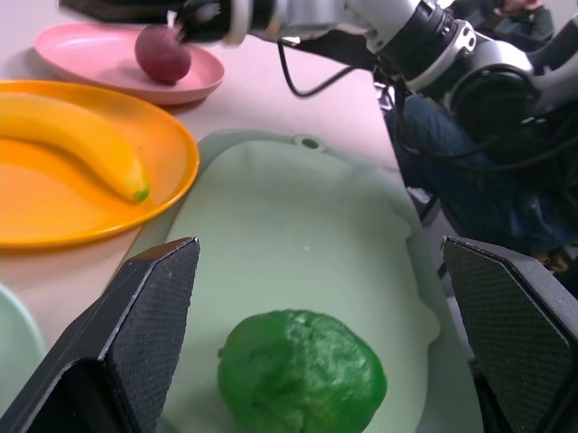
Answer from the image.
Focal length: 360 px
| d(the spot at pixel x=176, y=265, the spot at pixel x=17, y=157) (cm) | 24.0 |
| sensor-to-spot at pixel x=122, y=197 distance (cm) | 24.2 |
| the spot at pixel x=97, y=93 range from camera (cm) | 31.8 |
| estimated depth of the spot at pixel x=519, y=332 (cm) | 6.9 |
| measured distance the spot at pixel x=206, y=144 to the spot at pixel x=519, y=332 (cm) | 29.9 |
| the spot at pixel x=17, y=157/the spot at pixel x=176, y=265 closer to camera | spot at pixel x=176, y=265 |
